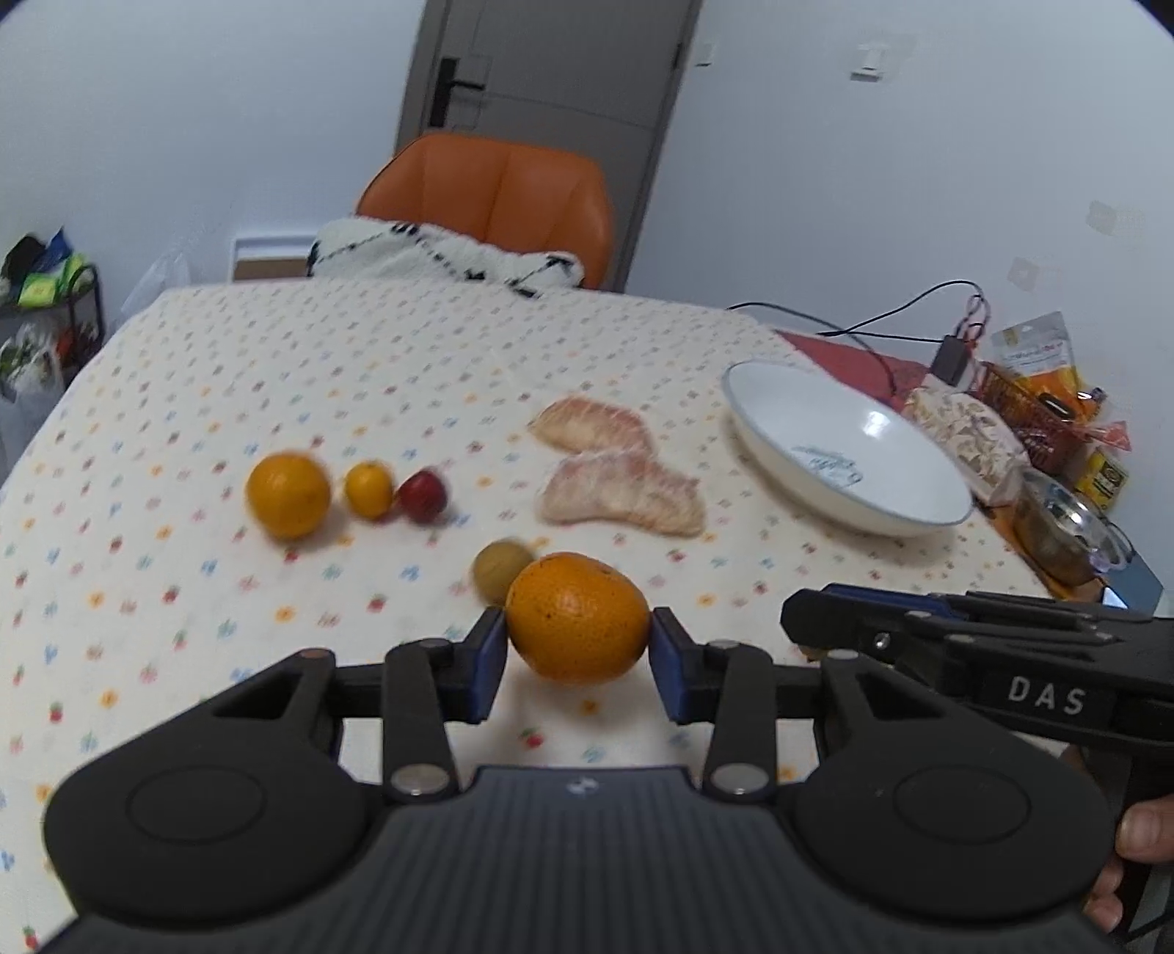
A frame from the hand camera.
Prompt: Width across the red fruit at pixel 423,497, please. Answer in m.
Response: 0.022 m.

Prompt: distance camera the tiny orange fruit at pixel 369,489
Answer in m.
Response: 0.229 m.

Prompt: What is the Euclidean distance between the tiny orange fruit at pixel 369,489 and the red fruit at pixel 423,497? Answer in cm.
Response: 2.5 cm.

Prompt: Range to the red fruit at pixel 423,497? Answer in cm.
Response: 23.4 cm.

